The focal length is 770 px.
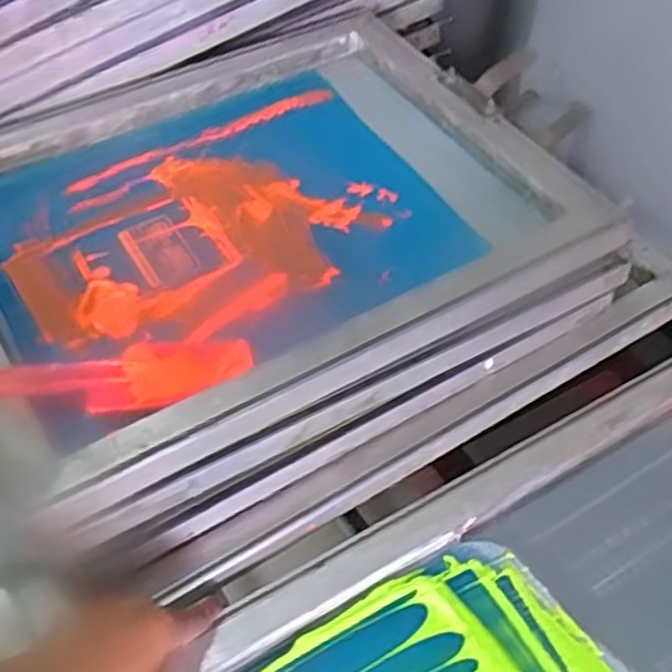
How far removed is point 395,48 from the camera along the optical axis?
2.739 feet

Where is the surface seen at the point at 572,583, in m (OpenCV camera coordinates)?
(0.192, 0.202, 0.599)

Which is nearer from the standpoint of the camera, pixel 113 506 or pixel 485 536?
pixel 113 506

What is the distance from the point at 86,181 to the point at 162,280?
0.149 metres

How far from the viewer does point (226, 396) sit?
53.5 cm

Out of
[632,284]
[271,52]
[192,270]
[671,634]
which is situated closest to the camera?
[671,634]

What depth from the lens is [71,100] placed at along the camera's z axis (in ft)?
2.569

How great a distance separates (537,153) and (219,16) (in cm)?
34.9

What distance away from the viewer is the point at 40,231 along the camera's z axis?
686mm

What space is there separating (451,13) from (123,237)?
525mm

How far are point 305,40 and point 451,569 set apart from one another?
22.08 inches

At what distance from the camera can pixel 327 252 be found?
2.189ft

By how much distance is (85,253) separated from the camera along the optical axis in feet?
2.203

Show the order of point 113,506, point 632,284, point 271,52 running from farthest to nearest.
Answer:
point 271,52
point 632,284
point 113,506

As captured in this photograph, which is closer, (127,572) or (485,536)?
(127,572)

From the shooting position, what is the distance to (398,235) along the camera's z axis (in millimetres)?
675

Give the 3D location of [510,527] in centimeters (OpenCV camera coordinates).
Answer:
(14.7, 16.1, 62.7)

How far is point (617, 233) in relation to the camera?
0.640 m

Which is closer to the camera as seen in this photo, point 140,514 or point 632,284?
point 140,514

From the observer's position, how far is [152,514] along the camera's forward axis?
20.99 inches

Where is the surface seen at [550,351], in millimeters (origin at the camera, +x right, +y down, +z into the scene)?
(194, 16, 689)

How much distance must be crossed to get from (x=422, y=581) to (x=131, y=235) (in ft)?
1.242

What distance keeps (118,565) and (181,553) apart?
46 mm
